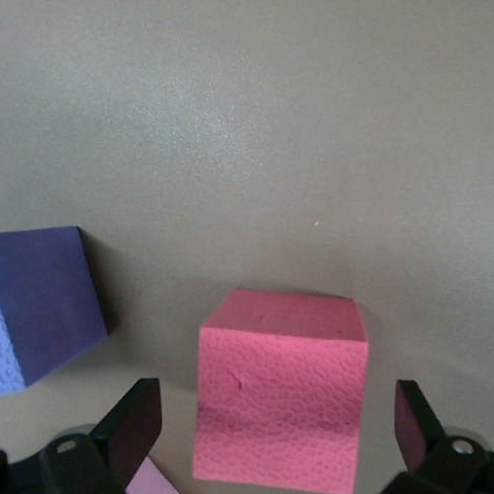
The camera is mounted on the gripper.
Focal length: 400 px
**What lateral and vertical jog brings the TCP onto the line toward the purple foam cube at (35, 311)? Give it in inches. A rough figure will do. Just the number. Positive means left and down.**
(4, -1)

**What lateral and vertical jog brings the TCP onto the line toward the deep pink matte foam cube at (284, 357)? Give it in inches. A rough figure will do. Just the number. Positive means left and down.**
(0, -1)

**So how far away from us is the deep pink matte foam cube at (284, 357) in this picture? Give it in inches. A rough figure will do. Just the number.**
6

